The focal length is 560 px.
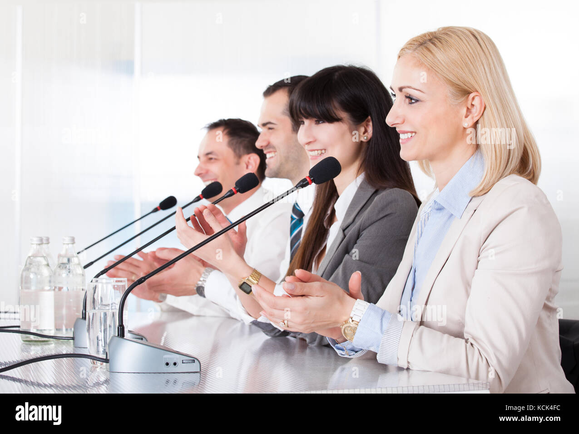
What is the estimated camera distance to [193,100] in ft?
13.5

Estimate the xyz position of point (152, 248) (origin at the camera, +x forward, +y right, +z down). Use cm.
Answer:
(411, -100, 23)

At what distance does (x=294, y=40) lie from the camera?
3.82 m

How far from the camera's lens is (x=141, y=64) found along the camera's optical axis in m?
4.16

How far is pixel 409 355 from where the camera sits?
1014 mm

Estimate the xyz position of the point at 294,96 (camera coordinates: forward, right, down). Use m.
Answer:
(1.81, 0.02, -0.39)

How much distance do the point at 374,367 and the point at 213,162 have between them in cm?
185

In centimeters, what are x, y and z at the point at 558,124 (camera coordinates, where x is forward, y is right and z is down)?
(323, 155, -53)

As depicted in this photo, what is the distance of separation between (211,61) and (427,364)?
136 inches

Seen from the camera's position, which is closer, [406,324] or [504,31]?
[406,324]

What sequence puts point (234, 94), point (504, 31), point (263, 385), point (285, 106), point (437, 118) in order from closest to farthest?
point (263, 385) → point (437, 118) → point (285, 106) → point (504, 31) → point (234, 94)

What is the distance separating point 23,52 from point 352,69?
10.4 ft

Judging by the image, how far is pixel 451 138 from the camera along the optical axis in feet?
3.98

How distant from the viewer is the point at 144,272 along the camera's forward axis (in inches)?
73.1

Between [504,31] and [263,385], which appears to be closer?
[263,385]

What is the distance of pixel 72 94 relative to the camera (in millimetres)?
3992

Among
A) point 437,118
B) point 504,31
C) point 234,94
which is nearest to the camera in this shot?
point 437,118

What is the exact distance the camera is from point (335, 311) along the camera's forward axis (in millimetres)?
1055

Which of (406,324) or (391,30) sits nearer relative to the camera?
(406,324)

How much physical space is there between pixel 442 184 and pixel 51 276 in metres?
1.03

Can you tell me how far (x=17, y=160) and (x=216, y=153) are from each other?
1961 mm

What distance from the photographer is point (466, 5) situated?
3351 millimetres

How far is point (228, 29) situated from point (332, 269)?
9.68ft
